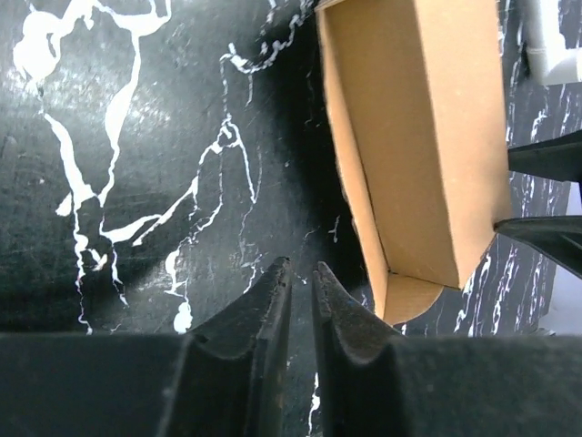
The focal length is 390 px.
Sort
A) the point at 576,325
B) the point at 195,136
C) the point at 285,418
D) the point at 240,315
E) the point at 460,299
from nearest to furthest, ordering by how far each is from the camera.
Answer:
the point at 240,315, the point at 195,136, the point at 285,418, the point at 460,299, the point at 576,325

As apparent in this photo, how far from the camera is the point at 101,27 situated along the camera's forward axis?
0.436 ft

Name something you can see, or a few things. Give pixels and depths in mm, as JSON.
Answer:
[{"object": "paper box", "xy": [418, 137], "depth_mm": 200}]

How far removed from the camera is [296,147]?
0.200m

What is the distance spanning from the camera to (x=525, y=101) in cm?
42.6

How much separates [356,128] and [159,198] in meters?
0.118

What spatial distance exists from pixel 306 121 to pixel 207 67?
60mm

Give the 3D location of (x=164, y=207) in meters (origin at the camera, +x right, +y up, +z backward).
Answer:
(-0.050, 0.004, -0.157)

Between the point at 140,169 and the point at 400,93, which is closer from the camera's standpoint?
the point at 140,169

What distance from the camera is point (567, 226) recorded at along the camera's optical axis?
0.234 meters

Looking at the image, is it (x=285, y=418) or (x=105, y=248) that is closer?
(x=105, y=248)

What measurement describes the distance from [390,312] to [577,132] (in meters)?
0.173

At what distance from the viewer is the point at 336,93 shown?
0.683 feet

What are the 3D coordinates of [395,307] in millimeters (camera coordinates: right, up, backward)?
(66, -56, -244)

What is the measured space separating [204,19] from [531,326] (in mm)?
639

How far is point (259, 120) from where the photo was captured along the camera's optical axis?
0.182 meters

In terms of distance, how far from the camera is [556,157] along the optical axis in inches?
10.45

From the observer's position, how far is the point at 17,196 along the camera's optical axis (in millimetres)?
123
